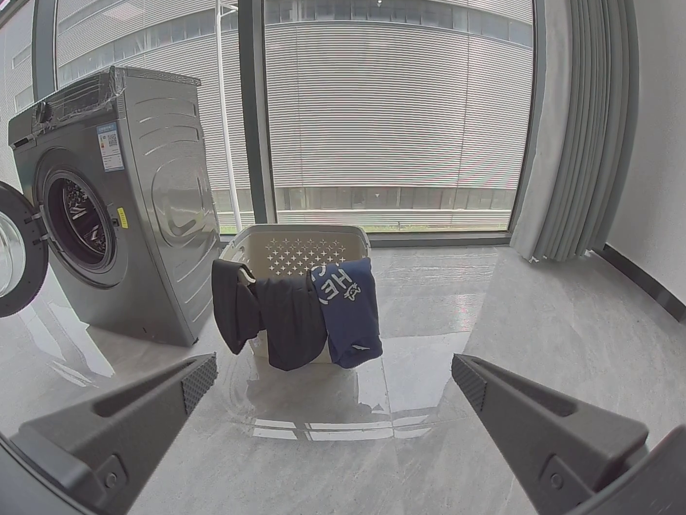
### Find the true width of the blue garment at (344, 288). In m, please.
0.121 m.

### Seen from the camera, which is farther off, the beige laundry basket at (270, 249) or the blue garment at (344, 288)?
The beige laundry basket.

